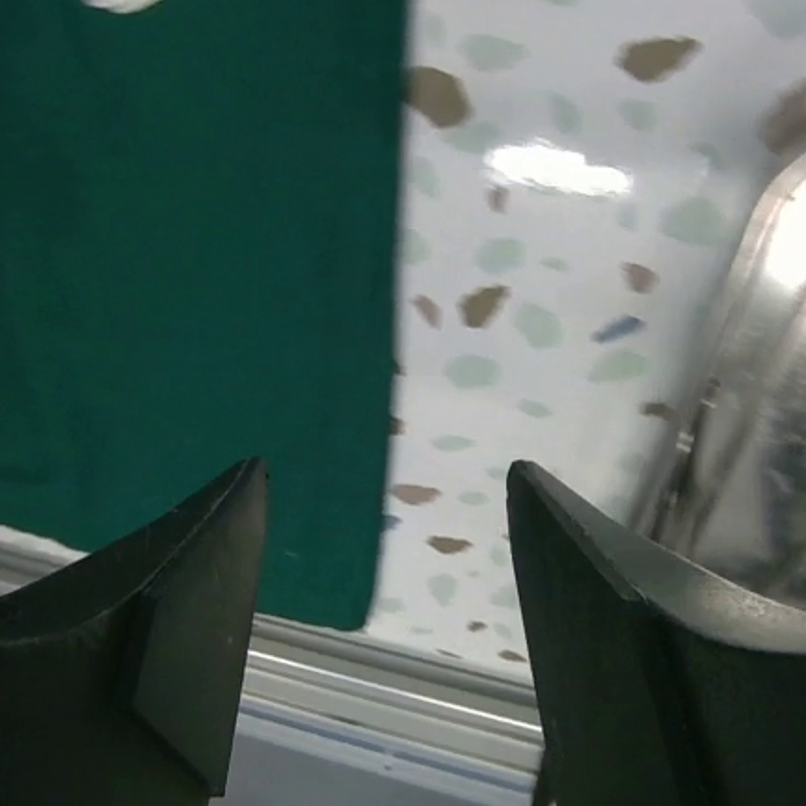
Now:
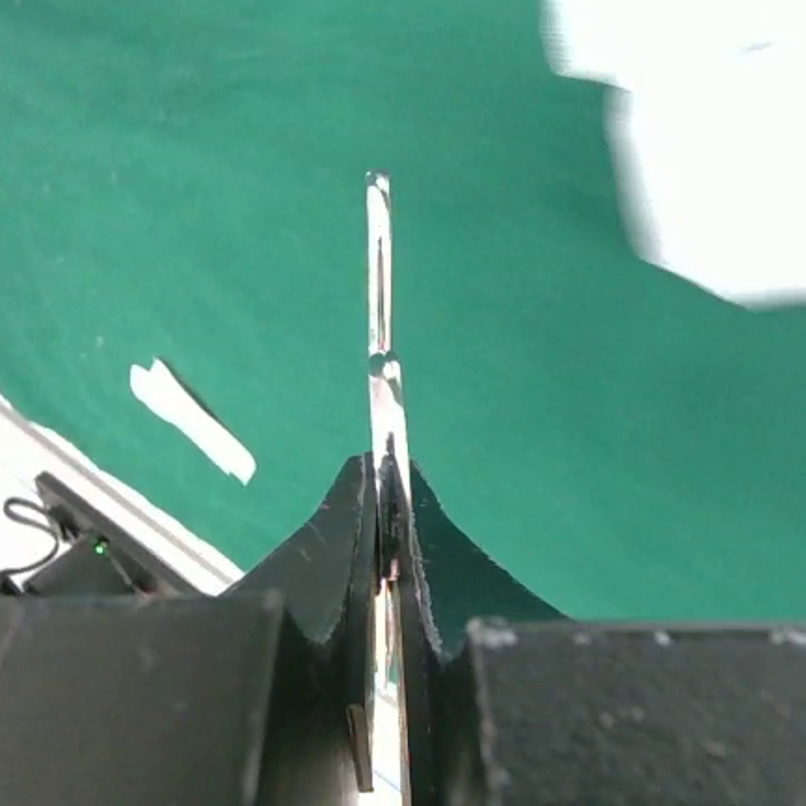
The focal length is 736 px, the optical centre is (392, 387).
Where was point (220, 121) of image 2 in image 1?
out of view
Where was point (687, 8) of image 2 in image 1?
out of view
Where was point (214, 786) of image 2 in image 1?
on the gripper
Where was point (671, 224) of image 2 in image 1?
out of view
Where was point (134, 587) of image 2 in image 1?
out of view
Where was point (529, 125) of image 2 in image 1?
out of view
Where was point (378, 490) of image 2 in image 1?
on the gripper
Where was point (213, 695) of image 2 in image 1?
on the gripper
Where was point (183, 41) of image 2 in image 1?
out of view
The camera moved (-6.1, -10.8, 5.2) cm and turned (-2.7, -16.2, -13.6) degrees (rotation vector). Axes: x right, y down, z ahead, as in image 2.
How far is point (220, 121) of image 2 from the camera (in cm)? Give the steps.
Match in image 1: out of view, so can't triangulate
Estimated depth ≈ 25.5 cm
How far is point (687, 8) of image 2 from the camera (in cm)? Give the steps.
Match in image 1: out of view, so can't triangulate
Estimated depth ≈ 15.0 cm
